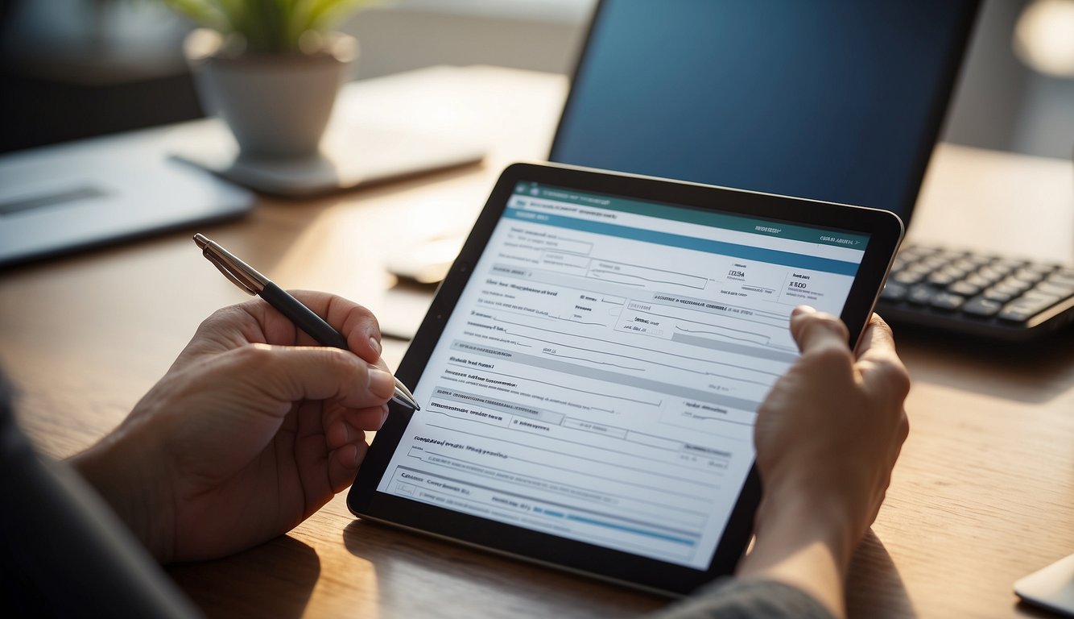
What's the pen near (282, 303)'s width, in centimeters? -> 0.9
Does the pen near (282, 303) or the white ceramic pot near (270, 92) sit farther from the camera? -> white ceramic pot
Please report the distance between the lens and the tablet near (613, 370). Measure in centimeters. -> 67.2
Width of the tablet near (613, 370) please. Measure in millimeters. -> 191
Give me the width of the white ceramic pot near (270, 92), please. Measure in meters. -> 0.105
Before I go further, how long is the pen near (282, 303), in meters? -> 0.131
